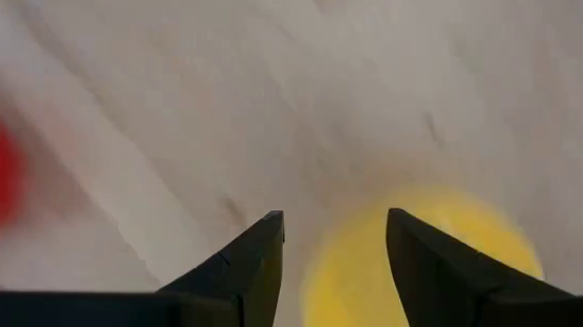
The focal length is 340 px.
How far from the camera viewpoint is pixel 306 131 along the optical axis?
214 millimetres

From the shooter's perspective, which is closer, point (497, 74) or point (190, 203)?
point (497, 74)

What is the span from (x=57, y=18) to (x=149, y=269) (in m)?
0.173

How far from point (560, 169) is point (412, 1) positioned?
13.5cm

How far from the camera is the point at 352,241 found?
222 millimetres

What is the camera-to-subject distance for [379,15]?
199 mm

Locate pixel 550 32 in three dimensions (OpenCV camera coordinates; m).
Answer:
(0.149, -0.076, 0.192)

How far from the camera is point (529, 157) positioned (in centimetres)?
20.4

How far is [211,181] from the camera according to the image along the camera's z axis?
224mm

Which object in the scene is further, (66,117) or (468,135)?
(66,117)

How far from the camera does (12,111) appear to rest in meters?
0.228

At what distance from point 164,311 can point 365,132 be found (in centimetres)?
18.8

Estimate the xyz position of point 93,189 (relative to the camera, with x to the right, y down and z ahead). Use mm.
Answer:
(-133, 17, 232)

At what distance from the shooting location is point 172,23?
210mm

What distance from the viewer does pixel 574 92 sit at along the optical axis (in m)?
0.195

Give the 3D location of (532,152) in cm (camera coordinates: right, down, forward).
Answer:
(14.7, -0.7, 20.3)

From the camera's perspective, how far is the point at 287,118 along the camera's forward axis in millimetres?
213

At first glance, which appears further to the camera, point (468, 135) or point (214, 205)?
point (214, 205)

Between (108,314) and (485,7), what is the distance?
23.0cm

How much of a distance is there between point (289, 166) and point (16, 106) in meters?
0.184

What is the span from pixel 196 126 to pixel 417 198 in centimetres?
14.7
